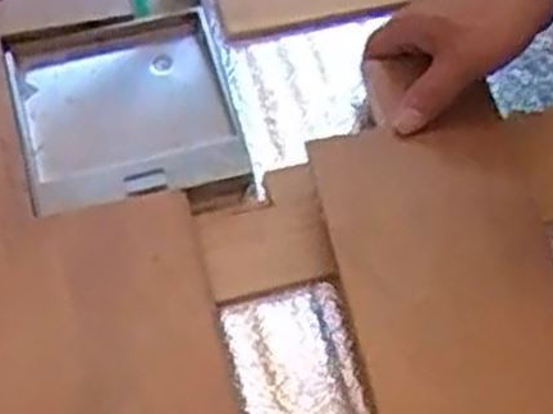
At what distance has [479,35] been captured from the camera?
0.598 meters

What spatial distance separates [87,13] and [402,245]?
0.267 meters

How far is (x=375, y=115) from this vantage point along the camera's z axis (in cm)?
64.8

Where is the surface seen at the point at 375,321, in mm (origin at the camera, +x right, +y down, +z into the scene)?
(58, 67, 581)

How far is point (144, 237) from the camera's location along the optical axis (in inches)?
23.98

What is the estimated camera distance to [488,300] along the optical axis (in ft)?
1.891

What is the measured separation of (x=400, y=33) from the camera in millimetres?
652

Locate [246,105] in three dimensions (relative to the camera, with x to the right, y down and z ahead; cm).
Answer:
(-2.1, -7.1, 68.8)

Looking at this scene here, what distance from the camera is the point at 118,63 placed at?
2.270 feet

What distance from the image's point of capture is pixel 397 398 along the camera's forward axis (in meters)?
0.570

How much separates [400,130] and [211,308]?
6.53 inches

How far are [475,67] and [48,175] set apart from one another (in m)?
0.280

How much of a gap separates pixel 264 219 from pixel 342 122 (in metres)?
0.094

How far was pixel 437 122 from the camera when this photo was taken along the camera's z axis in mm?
630

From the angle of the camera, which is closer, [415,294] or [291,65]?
[415,294]

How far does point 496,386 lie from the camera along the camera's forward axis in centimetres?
55.8

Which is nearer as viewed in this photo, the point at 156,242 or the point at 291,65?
the point at 156,242

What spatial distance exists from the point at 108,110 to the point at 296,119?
12.9cm

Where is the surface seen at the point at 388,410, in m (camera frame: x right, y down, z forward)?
(0.065, 0.117, 0.572)

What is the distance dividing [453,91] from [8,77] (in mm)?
294
